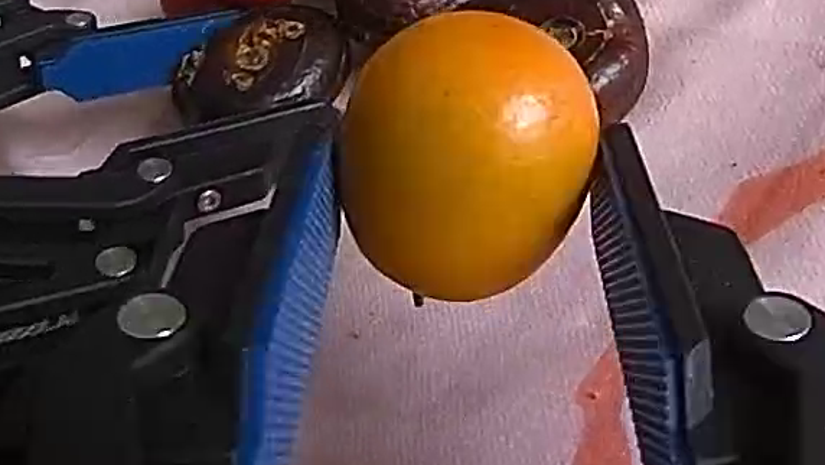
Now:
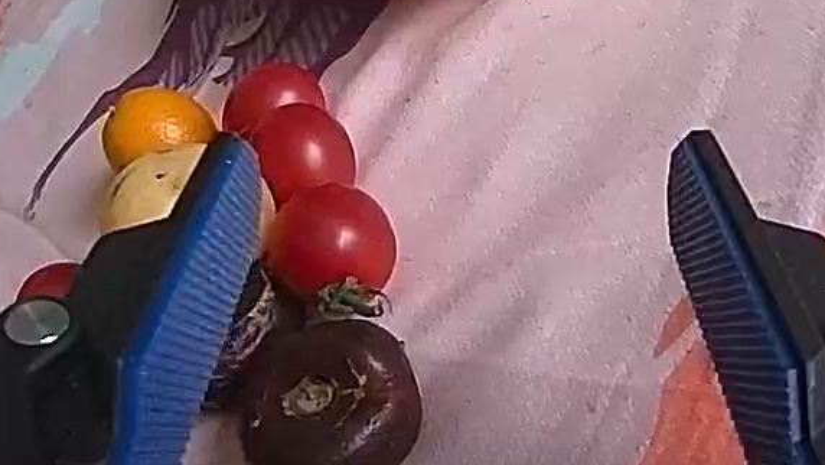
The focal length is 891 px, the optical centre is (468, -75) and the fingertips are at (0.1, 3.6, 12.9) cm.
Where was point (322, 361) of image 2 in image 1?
[565, 7]
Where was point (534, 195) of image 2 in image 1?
out of view
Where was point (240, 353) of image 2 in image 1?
out of view
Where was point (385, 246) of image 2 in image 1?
out of view
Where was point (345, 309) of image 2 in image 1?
out of view
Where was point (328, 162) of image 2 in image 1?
out of view
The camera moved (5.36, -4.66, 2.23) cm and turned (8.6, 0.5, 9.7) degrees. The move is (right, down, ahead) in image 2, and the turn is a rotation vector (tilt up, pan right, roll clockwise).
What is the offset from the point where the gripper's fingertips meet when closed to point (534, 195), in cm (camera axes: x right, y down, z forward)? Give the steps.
In image 1: out of view, so can't triangulate
Estimated depth ≈ 19.5 cm
Right of the camera ≈ 1.5 cm
Down from the camera ≈ 6.1 cm
From the fingertips = (right, down, depth) − fingertips = (1.5, 6.1, 19.5) − (0.1, 3.6, 12.9) = (1.4, 2.5, 6.6) cm
Between the fingers? no
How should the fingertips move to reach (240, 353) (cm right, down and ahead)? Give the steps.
In image 1: out of view, so can't triangulate
Estimated depth ≈ 18.1 cm
Right of the camera ≈ -5.2 cm
Down from the camera ≈ 9.7 cm
From the fingertips = (right, down, depth) − fingertips = (-5.2, 9.7, 18.1) − (0.1, 3.6, 12.9) = (-5.3, 6.1, 5.2) cm
Between the fingers? no
